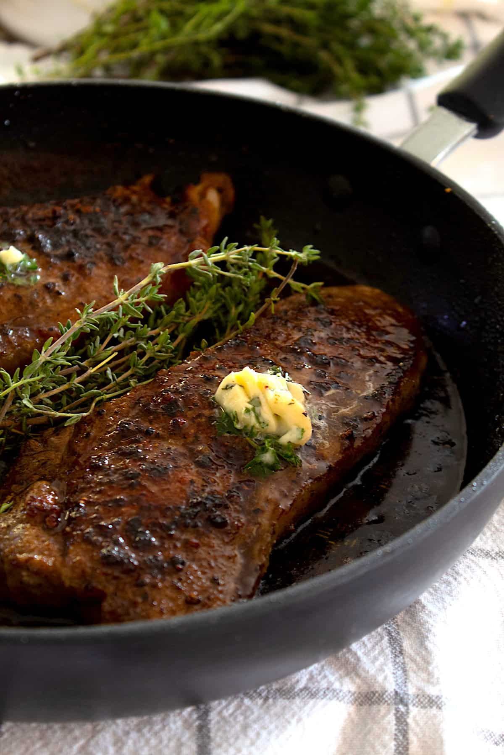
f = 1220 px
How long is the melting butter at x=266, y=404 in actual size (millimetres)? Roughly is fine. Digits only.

31

